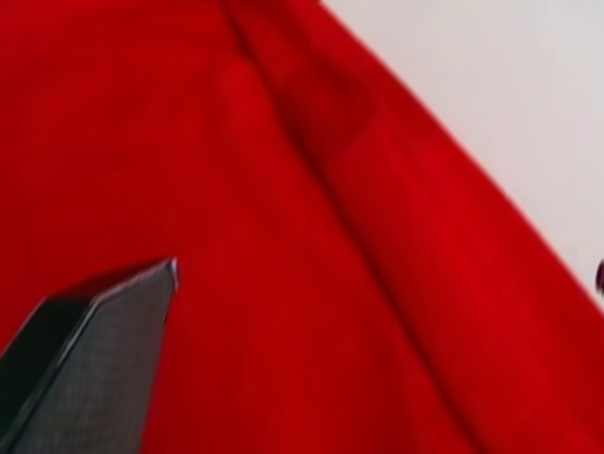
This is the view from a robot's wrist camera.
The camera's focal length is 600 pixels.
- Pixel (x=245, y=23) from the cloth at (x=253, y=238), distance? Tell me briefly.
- The distance is about 10.1 cm.
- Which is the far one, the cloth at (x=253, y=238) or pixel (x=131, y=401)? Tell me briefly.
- The cloth at (x=253, y=238) lies farther out.
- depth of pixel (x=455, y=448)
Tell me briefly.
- Depth: 14.7 cm.
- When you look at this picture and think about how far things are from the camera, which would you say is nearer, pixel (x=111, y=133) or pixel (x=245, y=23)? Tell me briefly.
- Pixel (x=111, y=133), it seems.
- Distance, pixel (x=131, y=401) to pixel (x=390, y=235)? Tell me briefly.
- Around 11.4 cm, point to point.
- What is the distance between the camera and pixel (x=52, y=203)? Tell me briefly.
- Its depth is about 18.4 cm.
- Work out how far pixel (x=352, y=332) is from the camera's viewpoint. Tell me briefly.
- Roughly 16.8 cm from the viewpoint.
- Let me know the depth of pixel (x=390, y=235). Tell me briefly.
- Maybe 18.4 cm.
